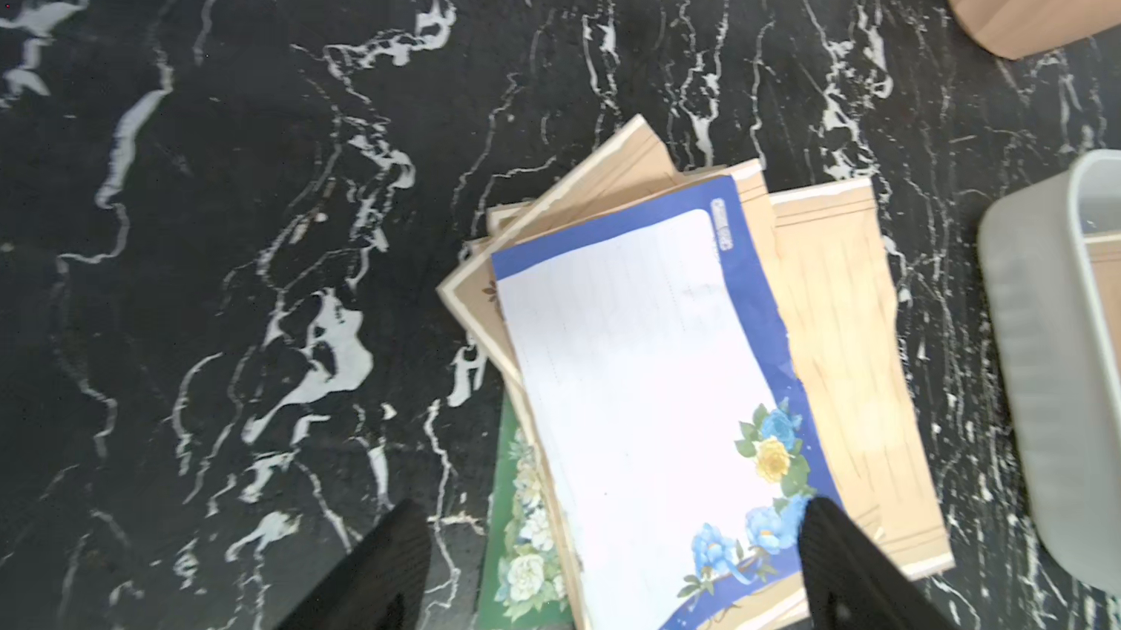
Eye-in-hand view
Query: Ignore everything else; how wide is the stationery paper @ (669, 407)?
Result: Around 12.2 centimetres across.
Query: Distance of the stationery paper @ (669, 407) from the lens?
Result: That's 21.9 centimetres.
